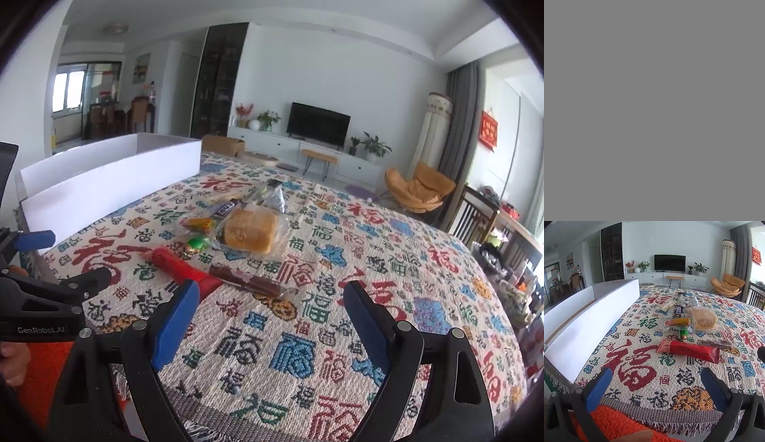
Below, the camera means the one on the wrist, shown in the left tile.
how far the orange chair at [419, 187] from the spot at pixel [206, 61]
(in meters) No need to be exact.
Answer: 3.68 m
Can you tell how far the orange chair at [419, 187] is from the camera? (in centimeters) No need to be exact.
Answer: Its depth is about 189 cm.
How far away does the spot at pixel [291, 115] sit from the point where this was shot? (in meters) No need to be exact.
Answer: Its depth is about 2.79 m.
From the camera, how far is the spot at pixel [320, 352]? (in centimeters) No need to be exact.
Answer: Roughly 19 cm from the viewpoint.
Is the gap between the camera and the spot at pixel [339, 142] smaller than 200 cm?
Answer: No.
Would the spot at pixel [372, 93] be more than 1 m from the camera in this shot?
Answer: Yes.
